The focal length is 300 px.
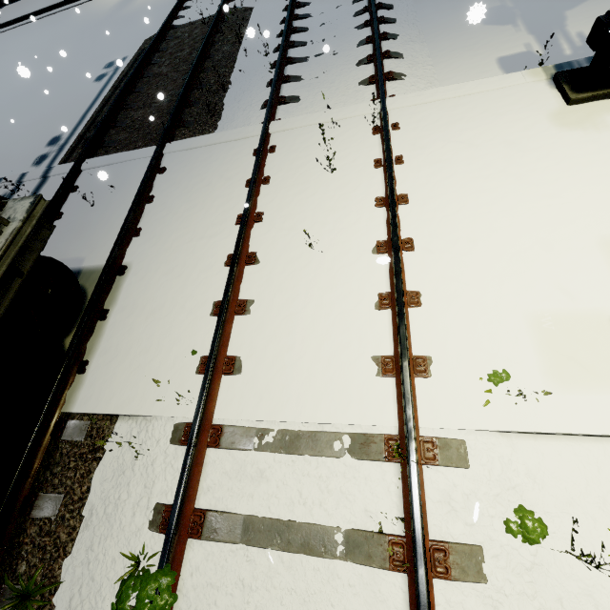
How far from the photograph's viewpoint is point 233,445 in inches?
123

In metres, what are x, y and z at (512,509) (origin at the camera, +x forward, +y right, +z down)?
(2.47, 1.68, 1.65)

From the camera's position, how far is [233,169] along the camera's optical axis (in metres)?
5.37

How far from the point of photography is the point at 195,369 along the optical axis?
364cm

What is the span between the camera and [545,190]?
367 cm

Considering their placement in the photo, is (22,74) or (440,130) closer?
(440,130)

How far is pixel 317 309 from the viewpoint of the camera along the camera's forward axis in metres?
3.63

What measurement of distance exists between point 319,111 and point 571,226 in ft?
14.8

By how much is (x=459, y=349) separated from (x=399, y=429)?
994mm

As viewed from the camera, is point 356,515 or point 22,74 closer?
point 356,515

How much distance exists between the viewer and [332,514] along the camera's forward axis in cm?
268

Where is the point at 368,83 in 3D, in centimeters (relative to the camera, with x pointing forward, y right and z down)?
(571, 119, -415)

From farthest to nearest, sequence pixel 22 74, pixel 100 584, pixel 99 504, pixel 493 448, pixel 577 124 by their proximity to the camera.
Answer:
pixel 22 74, pixel 577 124, pixel 99 504, pixel 100 584, pixel 493 448

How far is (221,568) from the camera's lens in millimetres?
2672

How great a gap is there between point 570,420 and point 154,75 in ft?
38.1

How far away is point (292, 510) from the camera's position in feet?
9.09

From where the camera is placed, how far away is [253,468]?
303cm

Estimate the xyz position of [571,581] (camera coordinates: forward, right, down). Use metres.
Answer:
(2.22, 1.94, 2.02)

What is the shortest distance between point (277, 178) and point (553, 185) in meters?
3.71

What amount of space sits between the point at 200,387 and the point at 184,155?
4.73 m

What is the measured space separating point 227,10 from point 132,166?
5.35 meters

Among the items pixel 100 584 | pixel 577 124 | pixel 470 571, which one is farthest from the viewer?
pixel 577 124

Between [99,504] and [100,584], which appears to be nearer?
[100,584]
